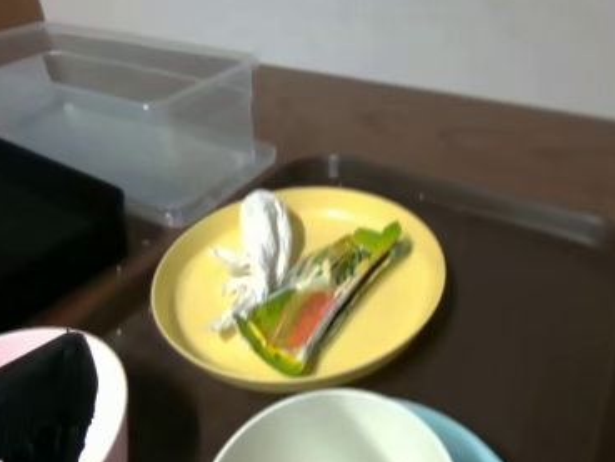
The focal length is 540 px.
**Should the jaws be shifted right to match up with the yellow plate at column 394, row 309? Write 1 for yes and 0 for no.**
1

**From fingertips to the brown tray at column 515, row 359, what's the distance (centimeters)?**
23.6 centimeters

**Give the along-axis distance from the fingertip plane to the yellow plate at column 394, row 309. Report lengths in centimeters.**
19.9 centimeters

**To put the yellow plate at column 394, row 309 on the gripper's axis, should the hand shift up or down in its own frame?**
down

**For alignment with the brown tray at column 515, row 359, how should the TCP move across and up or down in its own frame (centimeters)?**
9.2 centimeters to the right and 14.5 centimeters down

